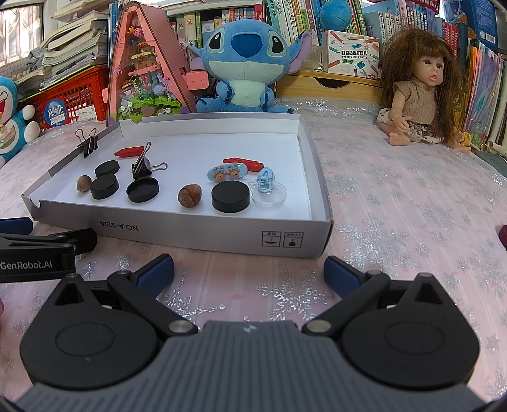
Which way should the wrist camera pan, right or left, to bring the doll to the middle of the image?
Answer:
Right.
With the camera looking straight north, which compass direction, west or east, leads from the doll toward the black disc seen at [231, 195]?
Answer:
West.
Measuring each object's horizontal distance from the right edge of the image, which is closer, the light blue hair clip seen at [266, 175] or the brown nut seen at [189, 196]?
Answer:
The light blue hair clip.
If we keep only the pixel columns to the left of the light blue hair clip's center, is the brown nut seen at [189, 196]'s center kept?
Answer:
Yes.
Sweeping a ruler's edge bottom-to-top across the picture, which object does it meet first, the light blue hair clip or the doll?
Answer:
The light blue hair clip.
